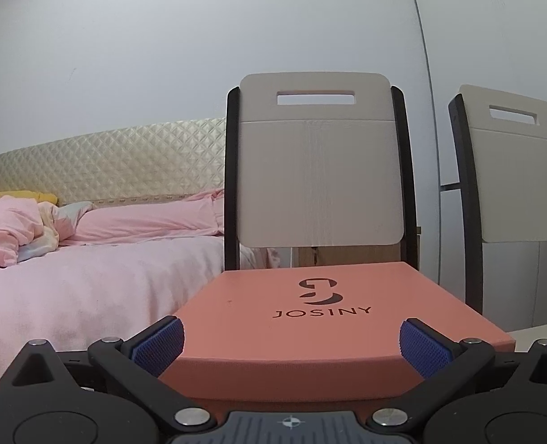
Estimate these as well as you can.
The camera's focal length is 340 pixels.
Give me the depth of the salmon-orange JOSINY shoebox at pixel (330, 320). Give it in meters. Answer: about 0.292 m
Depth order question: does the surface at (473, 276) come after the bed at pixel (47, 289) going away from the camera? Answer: yes
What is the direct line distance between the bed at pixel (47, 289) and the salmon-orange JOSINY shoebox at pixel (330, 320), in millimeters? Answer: about 259 mm
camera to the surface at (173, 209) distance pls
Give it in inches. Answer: about 41.8 in
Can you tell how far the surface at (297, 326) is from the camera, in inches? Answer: about 11.1 in
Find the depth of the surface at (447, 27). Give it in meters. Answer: about 1.135 m
